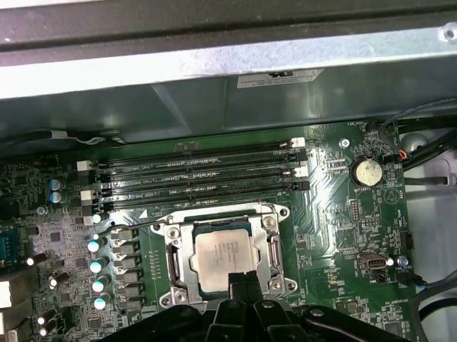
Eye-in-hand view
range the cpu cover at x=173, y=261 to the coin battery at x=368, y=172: 16 centimetres
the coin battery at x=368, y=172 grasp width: 2 centimetres
